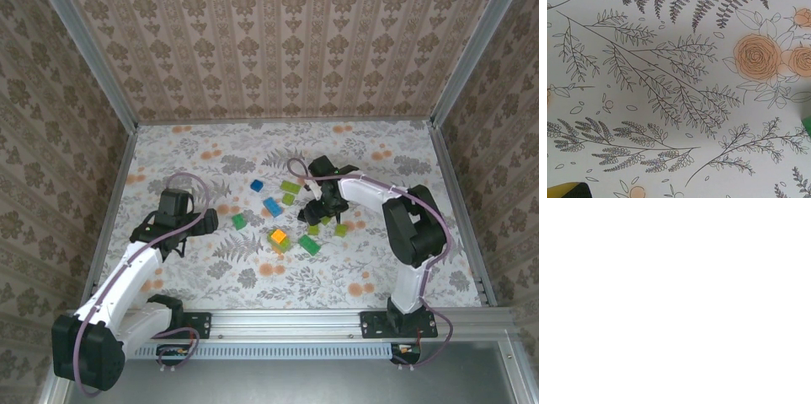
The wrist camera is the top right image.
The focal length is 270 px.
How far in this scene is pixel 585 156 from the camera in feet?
0.665

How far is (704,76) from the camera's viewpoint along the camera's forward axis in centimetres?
21.4

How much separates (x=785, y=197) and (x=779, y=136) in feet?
0.150

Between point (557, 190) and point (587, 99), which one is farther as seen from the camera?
point (587, 99)

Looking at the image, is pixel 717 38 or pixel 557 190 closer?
pixel 557 190

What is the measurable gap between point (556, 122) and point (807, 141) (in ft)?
0.622

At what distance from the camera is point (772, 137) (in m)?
0.207

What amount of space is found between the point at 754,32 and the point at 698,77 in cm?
6.2

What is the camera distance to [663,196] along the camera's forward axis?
19.8 cm

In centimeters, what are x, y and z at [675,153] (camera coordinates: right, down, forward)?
(-0.2, 4.0, 20.4)

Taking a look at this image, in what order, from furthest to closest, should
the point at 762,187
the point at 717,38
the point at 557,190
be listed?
the point at 717,38 > the point at 762,187 > the point at 557,190

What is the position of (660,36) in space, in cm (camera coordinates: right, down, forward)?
(-1.4, -5.0, 22.0)

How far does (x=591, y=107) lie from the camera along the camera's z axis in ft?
0.685

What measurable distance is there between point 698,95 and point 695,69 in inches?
0.84

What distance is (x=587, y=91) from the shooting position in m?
0.211

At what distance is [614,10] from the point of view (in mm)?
223

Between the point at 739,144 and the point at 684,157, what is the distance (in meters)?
0.043

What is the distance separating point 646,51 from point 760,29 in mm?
95

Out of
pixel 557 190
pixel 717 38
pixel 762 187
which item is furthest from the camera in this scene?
pixel 717 38

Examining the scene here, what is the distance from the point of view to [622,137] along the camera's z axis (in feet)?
0.673

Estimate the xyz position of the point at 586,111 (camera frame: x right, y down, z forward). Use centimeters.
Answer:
(-6.7, 0.9, 20.8)

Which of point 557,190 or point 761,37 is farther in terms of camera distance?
point 761,37

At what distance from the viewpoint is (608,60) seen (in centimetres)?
21.5
